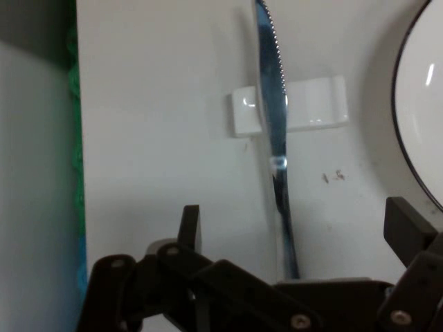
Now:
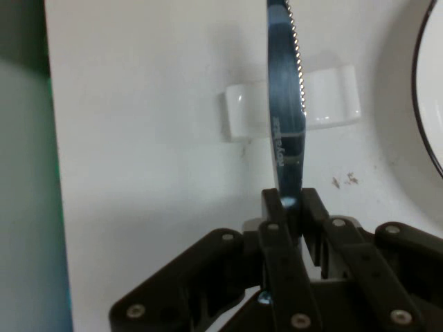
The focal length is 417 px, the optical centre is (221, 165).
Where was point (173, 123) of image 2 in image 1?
[184, 119]
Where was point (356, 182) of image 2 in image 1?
[343, 178]
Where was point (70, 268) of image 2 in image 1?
[87, 243]
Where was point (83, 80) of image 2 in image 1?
[106, 78]
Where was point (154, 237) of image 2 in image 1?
[163, 219]
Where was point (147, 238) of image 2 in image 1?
[156, 220]
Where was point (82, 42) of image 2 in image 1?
[107, 44]
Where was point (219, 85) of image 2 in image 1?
[226, 86]
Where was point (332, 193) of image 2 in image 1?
[322, 187]
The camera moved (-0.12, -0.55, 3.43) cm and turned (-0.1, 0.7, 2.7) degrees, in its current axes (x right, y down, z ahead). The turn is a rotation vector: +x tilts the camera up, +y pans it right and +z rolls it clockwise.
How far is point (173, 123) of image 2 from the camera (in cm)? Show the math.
Match in image 1: (184, 119)
Lens distortion: small
Without the rotation = (184, 119) rotated by (0.1, -0.7, -2.7) degrees = (177, 120)
Parallax in x = 177 − 173 = 4 px, too small to triangulate
Depth by eye ≈ 26.5 cm
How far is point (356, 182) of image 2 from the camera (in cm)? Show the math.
Match in image 1: (343, 178)
Lens distortion: small
Without the rotation = (343, 178) rotated by (0.1, -0.7, -2.7) degrees = (338, 172)
Parallax in x = 338 − 356 = -18 px
Pixels from centre = 338 − 221 = 117 px
Depth = (focal length × move right − pixels from centre × move ahead) ÷ parallax = (417 × (-0.12) − 117 × 3.43) ÷ (-18) = (-50.04 − 401.31) ÷ (-18) = -451.35 ÷ (-18) = 25.1 cm
